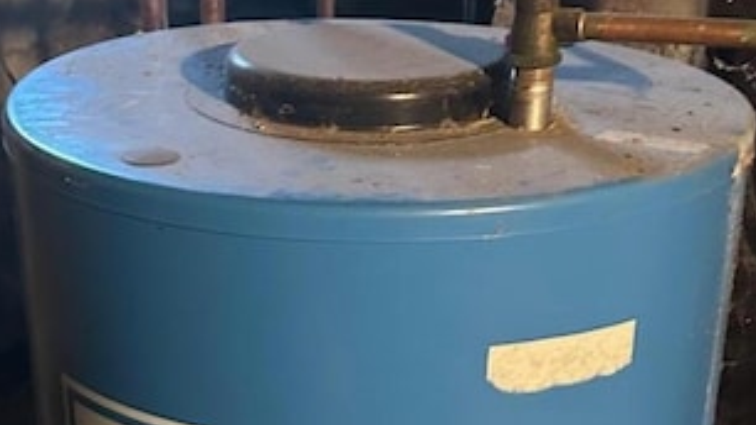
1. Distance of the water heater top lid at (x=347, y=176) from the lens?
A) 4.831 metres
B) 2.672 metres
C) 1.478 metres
C)
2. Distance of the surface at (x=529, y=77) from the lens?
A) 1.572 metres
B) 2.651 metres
A)
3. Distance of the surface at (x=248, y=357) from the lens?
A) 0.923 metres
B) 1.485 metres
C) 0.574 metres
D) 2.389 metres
B)
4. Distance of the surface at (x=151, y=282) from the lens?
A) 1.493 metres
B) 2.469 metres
A)
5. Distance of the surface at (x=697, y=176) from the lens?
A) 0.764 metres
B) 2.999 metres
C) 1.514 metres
C)
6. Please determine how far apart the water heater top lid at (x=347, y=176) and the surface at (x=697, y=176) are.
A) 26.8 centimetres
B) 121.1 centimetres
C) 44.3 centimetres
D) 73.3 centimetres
A)
